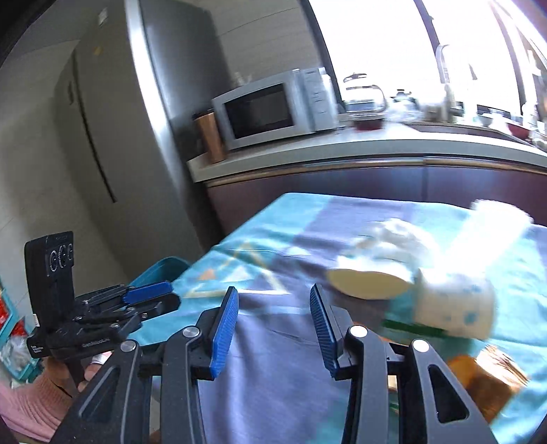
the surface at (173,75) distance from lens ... 0.629 m.
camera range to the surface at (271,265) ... 0.295 m.
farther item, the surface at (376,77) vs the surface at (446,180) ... The surface at (376,77).
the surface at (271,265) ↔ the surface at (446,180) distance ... 0.552 m.
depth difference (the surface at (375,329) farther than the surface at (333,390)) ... 0.039 m.
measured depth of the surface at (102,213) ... 0.962 m.
